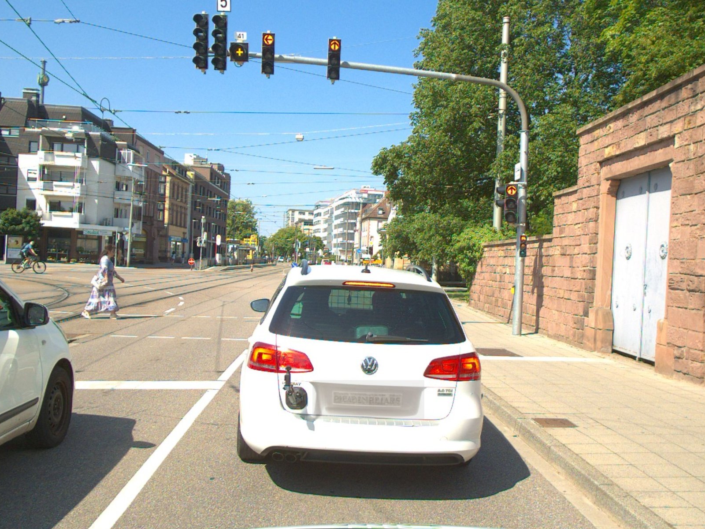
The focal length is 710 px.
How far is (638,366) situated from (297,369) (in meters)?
7.45

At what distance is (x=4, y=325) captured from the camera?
4.81 meters

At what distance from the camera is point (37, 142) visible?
231 ft

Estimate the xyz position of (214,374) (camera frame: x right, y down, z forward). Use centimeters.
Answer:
(-176, 133, 904)

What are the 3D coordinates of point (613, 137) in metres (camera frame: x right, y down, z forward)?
(4.45, -2.07, 12.16)

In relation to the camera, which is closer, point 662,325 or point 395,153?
point 662,325

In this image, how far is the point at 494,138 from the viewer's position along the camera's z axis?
92.0 ft

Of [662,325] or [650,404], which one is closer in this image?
[650,404]

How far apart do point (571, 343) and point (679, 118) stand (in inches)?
200

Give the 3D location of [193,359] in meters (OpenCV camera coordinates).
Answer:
(-2.31, 1.30, 10.30)

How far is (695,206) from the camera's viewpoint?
9.26 m

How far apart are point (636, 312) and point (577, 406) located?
5.09m

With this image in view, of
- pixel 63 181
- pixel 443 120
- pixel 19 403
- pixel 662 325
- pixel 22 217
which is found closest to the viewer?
pixel 19 403

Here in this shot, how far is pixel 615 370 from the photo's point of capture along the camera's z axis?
32.5ft

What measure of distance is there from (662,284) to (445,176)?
16699mm

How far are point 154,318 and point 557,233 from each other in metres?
9.47

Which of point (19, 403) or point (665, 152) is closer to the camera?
point (19, 403)

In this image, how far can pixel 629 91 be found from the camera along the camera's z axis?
1643 cm

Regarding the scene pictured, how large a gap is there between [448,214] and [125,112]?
73.2 feet

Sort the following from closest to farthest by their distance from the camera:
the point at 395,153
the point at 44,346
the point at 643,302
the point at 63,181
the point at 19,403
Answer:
the point at 19,403 < the point at 44,346 < the point at 643,302 < the point at 395,153 < the point at 63,181

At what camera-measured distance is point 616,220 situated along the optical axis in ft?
41.3

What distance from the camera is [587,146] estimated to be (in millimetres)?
13305

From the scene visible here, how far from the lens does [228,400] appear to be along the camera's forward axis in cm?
745
